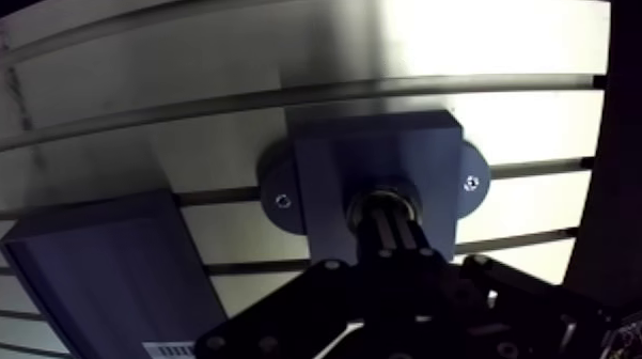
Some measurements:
- Which is farther out, the point at (145, 252) or the point at (549, 291)?
- the point at (145, 252)
- Please estimate how far the point at (145, 252) lies from the point at (504, 86).
- 22.2 cm
- please estimate depth for the point at (59, 242)
- 22.3 cm
- What distance is the point at (504, 86) from the camera at?
- 19.3 cm
- Quick check: how far is the point at (59, 242) from the point at (578, 22)?
- 32.9 cm
- how much further is the point at (50, 145) than the point at (578, 22) from the cam
- 3.0 cm
- Looking at this photo, what's the depth of the point at (393, 115)?
- 19.1 cm
